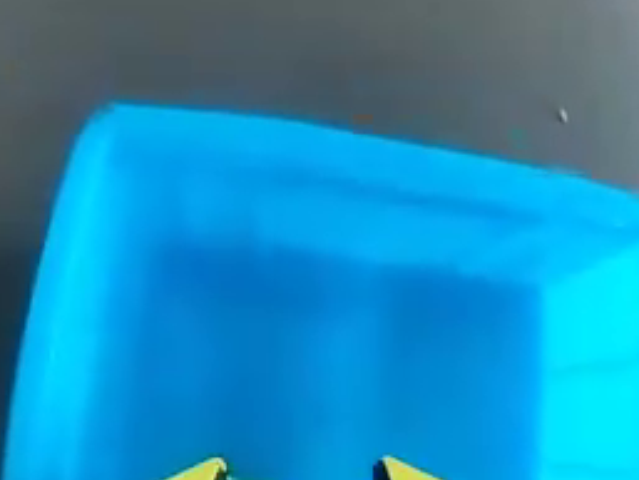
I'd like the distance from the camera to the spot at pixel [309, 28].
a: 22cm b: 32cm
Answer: a
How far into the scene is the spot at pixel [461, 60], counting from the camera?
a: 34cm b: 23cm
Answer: b
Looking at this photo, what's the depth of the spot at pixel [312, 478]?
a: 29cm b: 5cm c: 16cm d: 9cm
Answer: c
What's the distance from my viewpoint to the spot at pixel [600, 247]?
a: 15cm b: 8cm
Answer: a
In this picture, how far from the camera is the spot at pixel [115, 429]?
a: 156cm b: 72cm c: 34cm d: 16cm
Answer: d
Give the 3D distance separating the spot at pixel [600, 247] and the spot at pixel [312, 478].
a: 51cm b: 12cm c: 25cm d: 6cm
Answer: b
